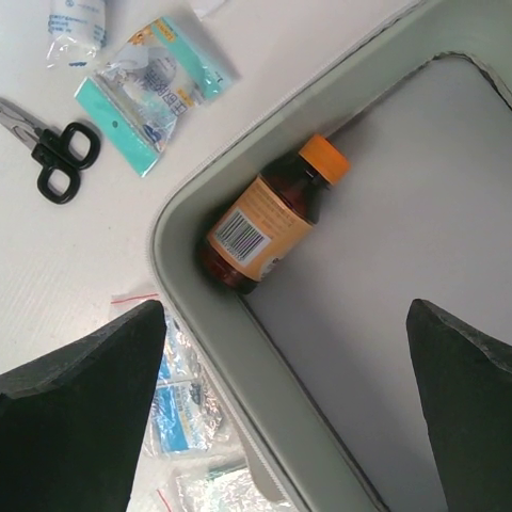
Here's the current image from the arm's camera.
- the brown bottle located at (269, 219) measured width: 4.2 centimeters
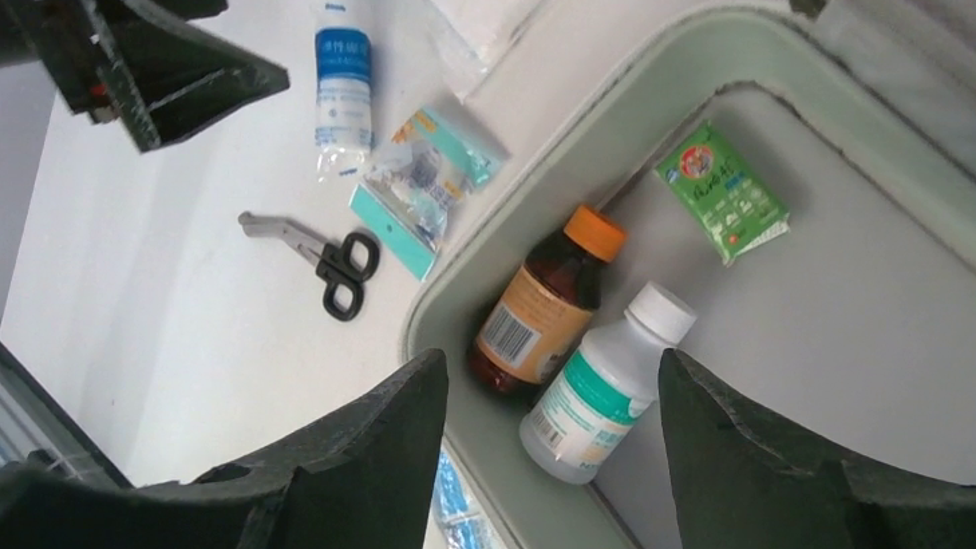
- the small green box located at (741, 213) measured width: 3.2 centimeters
